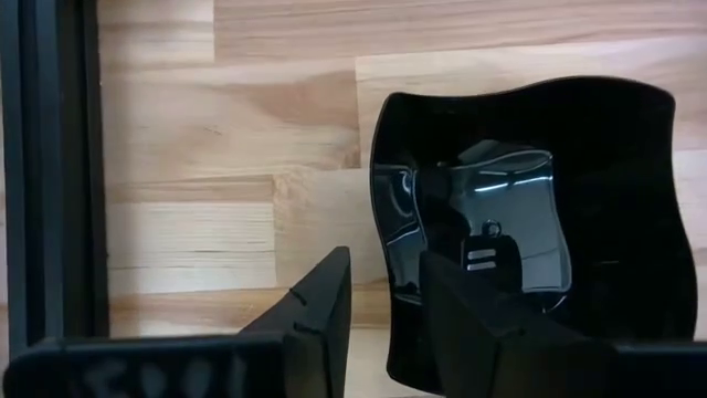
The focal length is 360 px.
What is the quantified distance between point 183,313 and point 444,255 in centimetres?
10.2

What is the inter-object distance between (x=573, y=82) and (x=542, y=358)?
0.288 feet

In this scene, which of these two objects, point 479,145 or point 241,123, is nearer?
point 479,145

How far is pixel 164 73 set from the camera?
5.54 inches

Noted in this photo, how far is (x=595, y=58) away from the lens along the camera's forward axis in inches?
5.30

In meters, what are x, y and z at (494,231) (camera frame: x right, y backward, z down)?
(0.047, -0.123, 0.010)

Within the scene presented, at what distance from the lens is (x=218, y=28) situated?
5.51 inches

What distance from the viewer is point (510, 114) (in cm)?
11.1

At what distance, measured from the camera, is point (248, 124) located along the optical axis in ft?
0.456

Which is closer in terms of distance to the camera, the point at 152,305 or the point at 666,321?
the point at 666,321

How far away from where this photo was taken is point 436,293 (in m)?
0.088

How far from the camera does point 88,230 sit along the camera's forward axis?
0.440 feet

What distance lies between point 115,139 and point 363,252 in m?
0.108

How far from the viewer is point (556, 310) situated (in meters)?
0.121

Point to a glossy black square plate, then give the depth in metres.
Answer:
(530, 210), 0.122 metres

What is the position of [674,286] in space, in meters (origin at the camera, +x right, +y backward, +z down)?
(0.094, -0.105, 0.025)

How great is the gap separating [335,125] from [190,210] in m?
0.065
